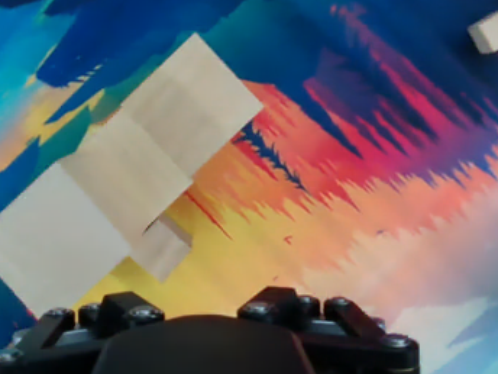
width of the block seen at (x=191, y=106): 6 cm.
